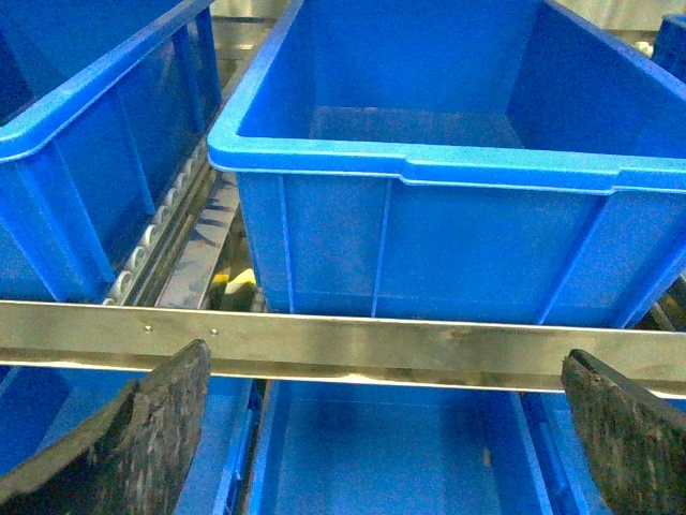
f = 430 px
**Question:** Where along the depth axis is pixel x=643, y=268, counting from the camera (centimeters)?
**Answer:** 30.2 centimeters

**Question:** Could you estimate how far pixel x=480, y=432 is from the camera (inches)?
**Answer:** 33.2 inches

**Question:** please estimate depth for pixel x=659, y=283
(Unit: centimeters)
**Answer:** 30.2 centimeters

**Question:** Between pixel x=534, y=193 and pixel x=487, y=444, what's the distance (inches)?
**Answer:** 27.8 inches

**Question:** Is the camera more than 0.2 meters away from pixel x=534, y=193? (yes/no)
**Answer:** yes

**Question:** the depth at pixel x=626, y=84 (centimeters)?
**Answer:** 38.2 centimeters

